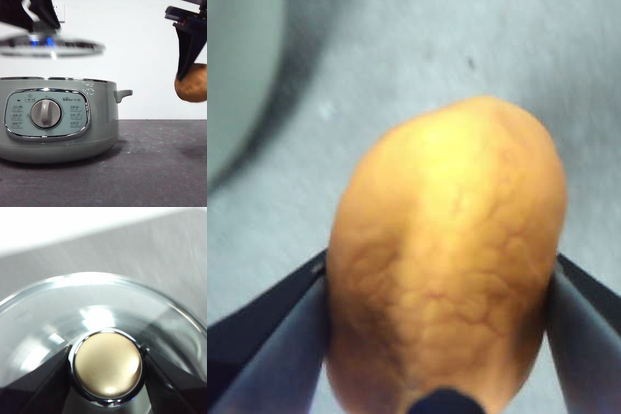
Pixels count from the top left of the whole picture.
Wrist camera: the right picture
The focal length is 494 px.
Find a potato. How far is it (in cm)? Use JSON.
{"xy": [446, 256], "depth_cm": 9.3}
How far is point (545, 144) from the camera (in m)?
0.116
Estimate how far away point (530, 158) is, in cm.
10.7
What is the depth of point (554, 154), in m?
0.119
